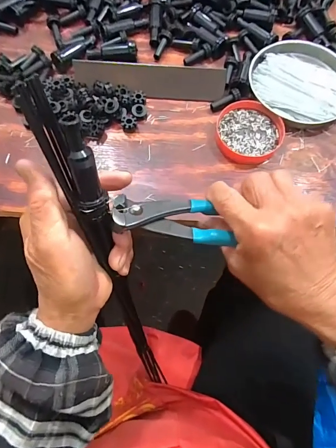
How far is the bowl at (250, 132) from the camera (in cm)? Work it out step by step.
Endpoints: (215, 132), (285, 132)
Actual size ≈ 8.5 cm
Size in the image = 285 − 215 = 70 px
Focal length ≈ 320 px
Distance = focal length × actual size / size in the image = 320 × 8.5 / 70 = 38.9 cm
